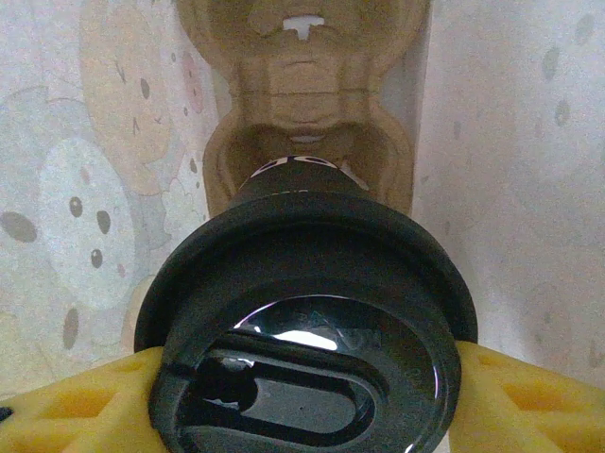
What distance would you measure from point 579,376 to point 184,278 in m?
0.09

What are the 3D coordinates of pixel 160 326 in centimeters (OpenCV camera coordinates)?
(-3.5, 2.4, 8.9)

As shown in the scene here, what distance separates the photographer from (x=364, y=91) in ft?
0.44

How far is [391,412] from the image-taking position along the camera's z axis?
0.08 metres

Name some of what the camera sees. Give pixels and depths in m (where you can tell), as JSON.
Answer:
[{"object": "brown pulp carrier", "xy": [302, 113]}, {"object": "takeout coffee", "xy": [307, 322], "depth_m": 0.073}]

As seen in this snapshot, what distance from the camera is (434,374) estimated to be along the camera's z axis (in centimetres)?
7.7

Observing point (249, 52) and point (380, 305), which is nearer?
point (380, 305)

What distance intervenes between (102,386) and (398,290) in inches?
2.39

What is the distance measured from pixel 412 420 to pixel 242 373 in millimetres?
39

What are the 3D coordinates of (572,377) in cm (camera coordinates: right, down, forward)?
(5.9, 3.3, 8.0)

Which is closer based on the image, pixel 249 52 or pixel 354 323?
pixel 354 323

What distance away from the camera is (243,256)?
0.254 feet

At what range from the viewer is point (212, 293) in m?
0.07

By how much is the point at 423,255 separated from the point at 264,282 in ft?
0.12

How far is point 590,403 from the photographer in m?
0.06

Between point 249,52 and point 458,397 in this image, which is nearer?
point 458,397

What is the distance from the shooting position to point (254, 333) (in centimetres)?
7.3

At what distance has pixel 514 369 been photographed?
0.08m
